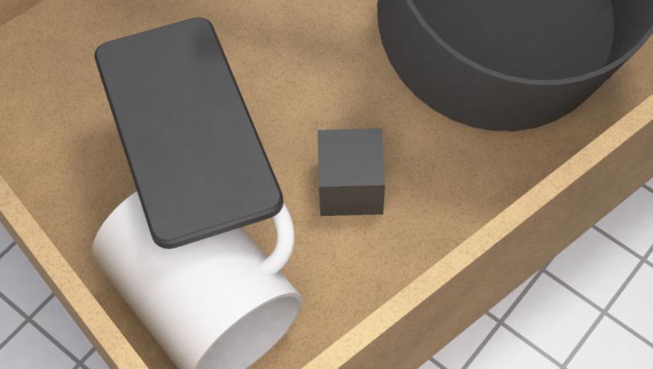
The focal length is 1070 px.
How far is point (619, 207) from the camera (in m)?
0.71
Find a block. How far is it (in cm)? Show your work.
Location: (351, 171)
Endpoints: (350, 129), (352, 215)
Size in pixels = sqrt((352 - 350)**2 + (215 - 129)**2) = 86 px
Physical size ~ 5.7 cm
Depth = focal length * physical size / size in pixels = 1070 * 5.7 / 86 = 70.9 cm
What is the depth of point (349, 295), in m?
0.68
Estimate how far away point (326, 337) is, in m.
0.67
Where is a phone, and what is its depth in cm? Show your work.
Location: (186, 133)
Endpoints: (123, 150), (248, 110)
Size in pixels = sqrt((248 - 123)**2 + (150 - 110)**2) = 131 px
Physical size ~ 7.6 cm
Depth = focal length * physical size / size in pixels = 1070 * 7.6 / 131 = 62.1 cm
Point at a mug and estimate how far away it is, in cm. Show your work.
Location: (202, 289)
Endpoints: (106, 275), (297, 290)
Size in pixels = sqrt((297 - 106)**2 + (290 - 275)**2) = 192 px
Physical size ~ 11.5 cm
Depth = focal length * physical size / size in pixels = 1070 * 11.5 / 192 = 64.1 cm
